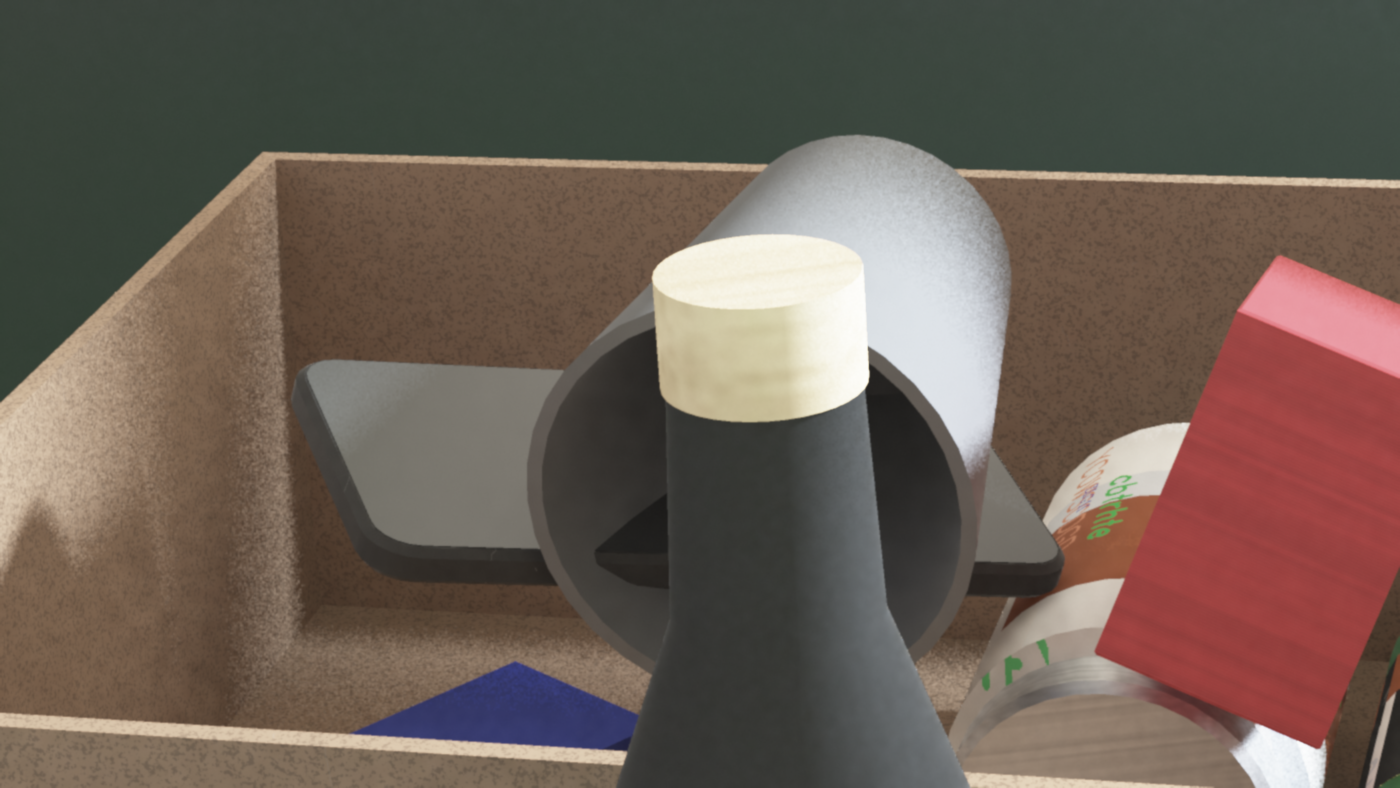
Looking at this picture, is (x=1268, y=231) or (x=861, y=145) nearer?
(x=861, y=145)

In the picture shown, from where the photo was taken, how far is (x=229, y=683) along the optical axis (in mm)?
1003

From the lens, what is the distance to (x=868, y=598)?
2.030 feet

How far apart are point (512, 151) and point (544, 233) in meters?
0.408

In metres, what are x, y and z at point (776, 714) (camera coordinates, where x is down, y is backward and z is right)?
(0.046, -0.614, 0.011)

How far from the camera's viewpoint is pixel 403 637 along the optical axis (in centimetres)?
104.2

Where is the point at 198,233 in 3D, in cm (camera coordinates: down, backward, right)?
(-3.6, -97.3, -11.4)

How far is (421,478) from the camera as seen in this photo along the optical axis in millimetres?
842

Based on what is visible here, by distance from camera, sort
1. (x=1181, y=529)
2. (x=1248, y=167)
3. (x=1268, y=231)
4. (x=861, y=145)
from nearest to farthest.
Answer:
1. (x=1181, y=529)
2. (x=861, y=145)
3. (x=1268, y=231)
4. (x=1248, y=167)

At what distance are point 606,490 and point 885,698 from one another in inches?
8.98

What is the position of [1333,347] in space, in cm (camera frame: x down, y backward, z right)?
(-0.8, -75.8, 11.2)

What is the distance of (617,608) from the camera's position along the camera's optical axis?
2.729 feet

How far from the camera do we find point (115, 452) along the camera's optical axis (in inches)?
36.64

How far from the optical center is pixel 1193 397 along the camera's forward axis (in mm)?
983

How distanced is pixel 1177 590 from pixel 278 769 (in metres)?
0.165

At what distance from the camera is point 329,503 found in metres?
1.051

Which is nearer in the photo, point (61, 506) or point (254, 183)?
point (61, 506)

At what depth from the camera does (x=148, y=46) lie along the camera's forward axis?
140.3cm

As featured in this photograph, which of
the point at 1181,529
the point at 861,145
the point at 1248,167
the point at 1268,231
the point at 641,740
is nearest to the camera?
the point at 641,740

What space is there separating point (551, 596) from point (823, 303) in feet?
1.492

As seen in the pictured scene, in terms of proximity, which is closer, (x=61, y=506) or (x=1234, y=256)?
(x=61, y=506)

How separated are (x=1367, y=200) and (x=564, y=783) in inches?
12.28

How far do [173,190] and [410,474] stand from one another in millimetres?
597
